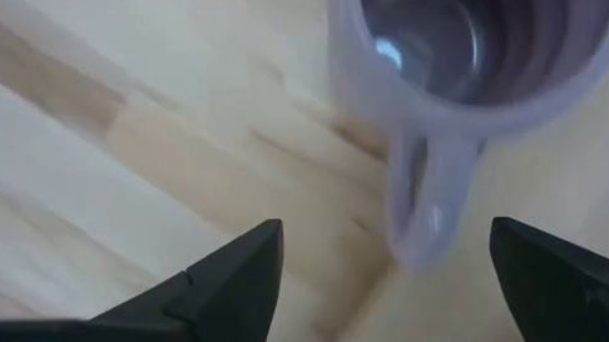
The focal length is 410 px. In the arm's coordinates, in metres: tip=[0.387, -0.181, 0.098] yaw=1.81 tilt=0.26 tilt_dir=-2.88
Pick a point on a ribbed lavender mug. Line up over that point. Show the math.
Ribbed lavender mug: at (479, 20)
Going straight down, the gripper lands at: (369, 178)
Error right in the image: about 0.050 m
Error up in the image: about 0.078 m
Image right, in the arm's axes = (cos(yaw), sin(yaw)) = (cos(1.81), sin(1.81)) = (-0.237, 0.972)
Image up, in the arm's axes = (-sin(yaw), cos(yaw)) = (-0.972, -0.237)
Move = error right * image right + error up * image up = 0.050 * (-0.237, 0.972) + 0.078 * (-0.972, -0.237) = (-0.088, 0.030) m
Target = tip + move = (0.387, -0.181) + (-0.088, 0.030) = (0.299, -0.151) m
Distance to move = sqrt((-0.088)^2 + 0.030^2) = 0.093 m
Lined up already (within 0.02 m)? 0.093 >= 0.02, so no
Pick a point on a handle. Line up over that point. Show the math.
Handle: at (451, 165)
Going straight down, the gripper lands at: (369, 178)
Error right in the image: about 0.020 m
Error up in the image: about 0.017 m
Image right, in the arm's axes = (cos(yaw), sin(yaw)) = (cos(1.81), sin(1.81)) = (-0.237, 0.972)
Image up, in the arm's axes = (-sin(yaw), cos(yaw)) = (-0.972, -0.237)
Move = error right * image right + error up * image up = 0.020 * (-0.237, 0.972) + 0.017 * (-0.972, -0.237) = (-0.021, 0.015) m
Target = tip + move = (0.387, -0.181) + (-0.021, 0.015) = (0.366, -0.166) m
Distance to move = sqrt((-0.021)^2 + 0.015^2) = 0.026 m
Lined up already (within 0.02 m)? 0.026 >= 0.02, so no
